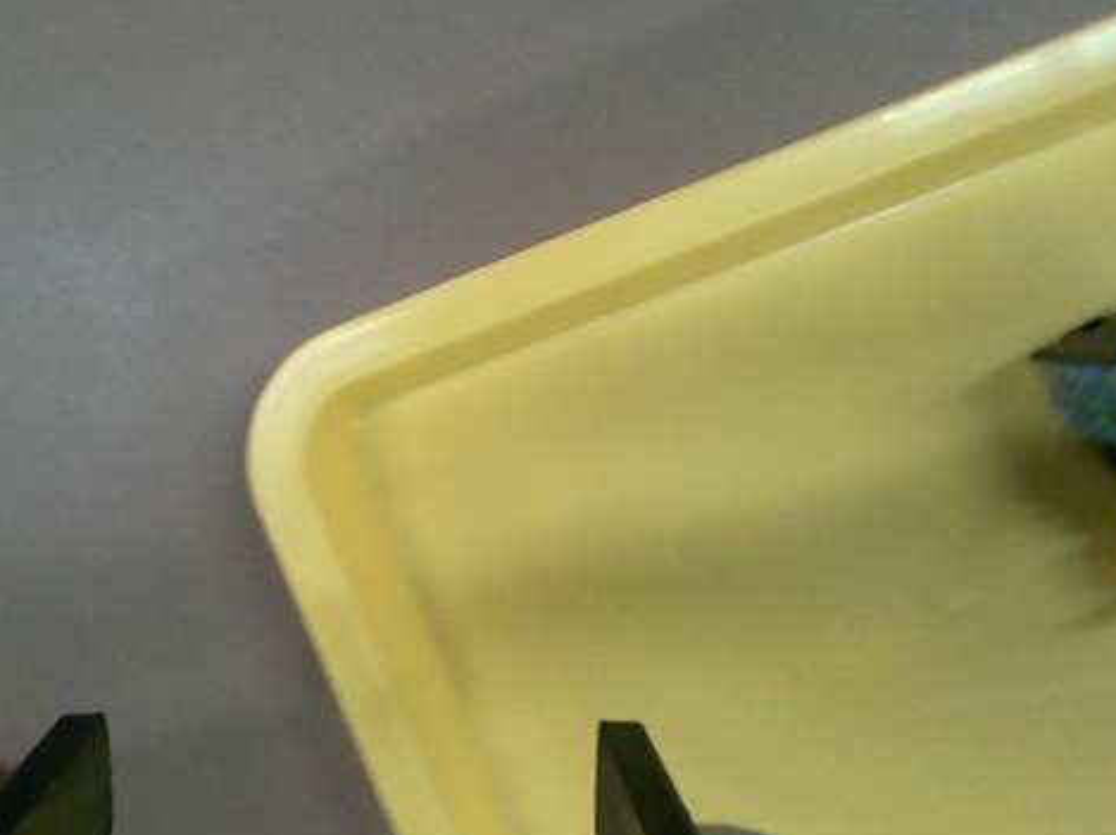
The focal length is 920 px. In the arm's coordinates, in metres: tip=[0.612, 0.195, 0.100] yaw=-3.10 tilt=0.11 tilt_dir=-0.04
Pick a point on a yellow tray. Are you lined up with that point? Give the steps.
Yellow tray: pixel (715, 472)
Spot straight below the gripper: (420, 586)
Gap right in the picture ≈ 0.082 m
Gap up in the picture ≈ 0.033 m
Picture right, in the arm's axes = (cos(yaw), sin(yaw)) = (cos(-3.10), sin(-3.10)) = (-0.999, -0.042)
Picture up, in the arm's axes = (-sin(yaw), cos(yaw)) = (0.042, -0.999)
Move = gap right * picture right + gap up * picture up = 0.082 * (-0.999, -0.042) + 0.033 * (0.042, -0.999) = (-0.081, -0.036) m
Target = tip + move = (0.612, 0.195) + (-0.081, -0.036) = (0.531, 0.159) m
Distance to move = sqrt((-0.081)^2 + (-0.036)^2) = 0.089 m
Lined up (within 0.02 m)? 0.089 >= 0.02, so no
